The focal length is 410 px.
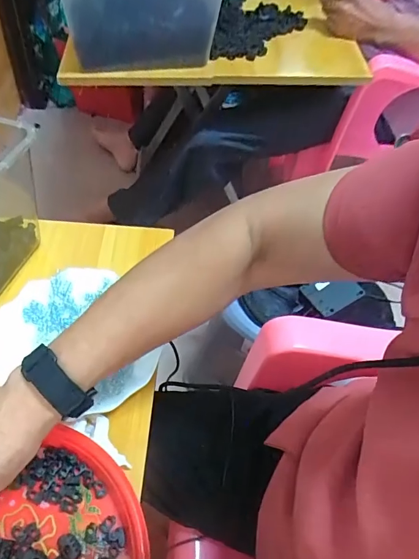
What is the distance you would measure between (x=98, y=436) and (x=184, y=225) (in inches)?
39.28

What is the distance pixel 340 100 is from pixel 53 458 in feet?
3.174

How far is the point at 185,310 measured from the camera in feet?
1.007

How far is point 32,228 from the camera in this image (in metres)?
0.534

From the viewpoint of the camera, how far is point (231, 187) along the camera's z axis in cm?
121.7

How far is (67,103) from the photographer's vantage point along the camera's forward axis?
1.740m

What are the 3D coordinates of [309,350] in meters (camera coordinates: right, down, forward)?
(0.107, 0.085, 0.470)

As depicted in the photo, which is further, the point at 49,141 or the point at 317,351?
the point at 49,141

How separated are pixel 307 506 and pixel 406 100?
978mm

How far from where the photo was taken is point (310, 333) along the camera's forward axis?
49.1 centimetres

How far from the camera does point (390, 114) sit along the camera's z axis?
108.2 centimetres

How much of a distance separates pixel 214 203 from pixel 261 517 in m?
0.976

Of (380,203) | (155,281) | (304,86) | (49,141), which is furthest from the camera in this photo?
(49,141)

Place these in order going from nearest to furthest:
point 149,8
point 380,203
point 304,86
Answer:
point 380,203
point 149,8
point 304,86

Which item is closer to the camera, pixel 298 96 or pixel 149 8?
pixel 149 8

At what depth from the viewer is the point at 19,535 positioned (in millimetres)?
295

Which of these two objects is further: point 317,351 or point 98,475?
point 317,351

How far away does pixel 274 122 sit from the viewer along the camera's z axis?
3.531 ft

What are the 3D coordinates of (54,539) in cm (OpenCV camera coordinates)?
(-13.4, 22.6, 30.1)

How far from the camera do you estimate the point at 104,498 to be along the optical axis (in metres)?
0.327

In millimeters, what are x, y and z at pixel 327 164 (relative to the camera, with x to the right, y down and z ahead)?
(282, -271, 1172)

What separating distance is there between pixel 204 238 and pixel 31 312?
0.814 ft

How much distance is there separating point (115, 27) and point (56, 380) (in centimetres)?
79.3
